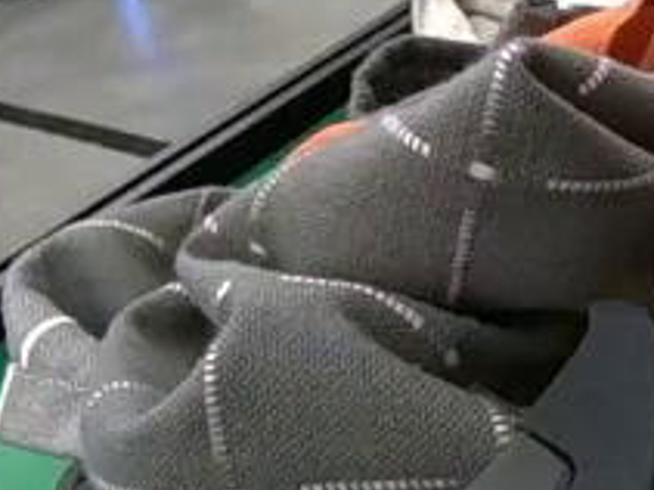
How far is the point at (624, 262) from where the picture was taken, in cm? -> The point at (624, 262) sits about 11.3 cm away.
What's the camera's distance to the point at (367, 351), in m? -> It's 0.109 m away.
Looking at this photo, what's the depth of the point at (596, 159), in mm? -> It's about 111 mm away.
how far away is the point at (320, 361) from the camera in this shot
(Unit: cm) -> Looks like 10.8 cm.
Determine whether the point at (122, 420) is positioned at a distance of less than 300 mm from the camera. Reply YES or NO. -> YES
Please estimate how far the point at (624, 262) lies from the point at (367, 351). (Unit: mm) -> ~32 mm
